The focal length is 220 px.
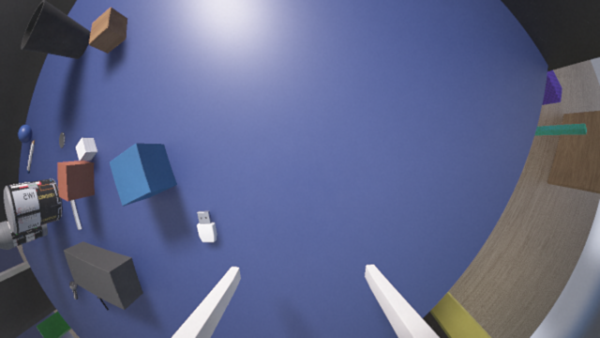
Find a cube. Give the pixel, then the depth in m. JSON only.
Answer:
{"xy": [86, 148], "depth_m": 0.172}

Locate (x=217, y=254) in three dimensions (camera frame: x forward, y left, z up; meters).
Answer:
(0.194, 0.082, -0.086)

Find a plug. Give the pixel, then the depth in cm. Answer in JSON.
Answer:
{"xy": [206, 227], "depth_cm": 18.3}

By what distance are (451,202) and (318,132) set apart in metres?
0.155

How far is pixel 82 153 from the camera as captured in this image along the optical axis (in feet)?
0.555

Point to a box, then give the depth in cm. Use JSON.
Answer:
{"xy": [104, 273], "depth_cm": 15.5}

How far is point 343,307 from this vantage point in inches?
7.68

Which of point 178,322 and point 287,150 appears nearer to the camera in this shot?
point 287,150

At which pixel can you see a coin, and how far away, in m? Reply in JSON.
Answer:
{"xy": [62, 140], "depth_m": 0.190}

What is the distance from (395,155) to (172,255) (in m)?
0.252

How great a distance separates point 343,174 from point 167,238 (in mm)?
194

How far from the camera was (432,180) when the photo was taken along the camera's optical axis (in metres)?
0.181

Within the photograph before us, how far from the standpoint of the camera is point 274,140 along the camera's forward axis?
0.183 m

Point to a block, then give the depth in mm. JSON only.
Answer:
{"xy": [142, 172], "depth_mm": 145}

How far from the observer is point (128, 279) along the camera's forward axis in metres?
0.184

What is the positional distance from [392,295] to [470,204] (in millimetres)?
159

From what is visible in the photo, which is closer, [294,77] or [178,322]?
[294,77]

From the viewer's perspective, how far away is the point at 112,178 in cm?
19.2

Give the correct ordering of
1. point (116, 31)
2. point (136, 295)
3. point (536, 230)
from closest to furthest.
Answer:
1. point (116, 31)
2. point (136, 295)
3. point (536, 230)

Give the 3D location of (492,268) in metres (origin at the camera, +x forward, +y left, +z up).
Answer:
(0.991, -1.384, -0.711)

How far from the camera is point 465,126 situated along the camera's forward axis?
176mm

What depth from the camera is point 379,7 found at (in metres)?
0.168
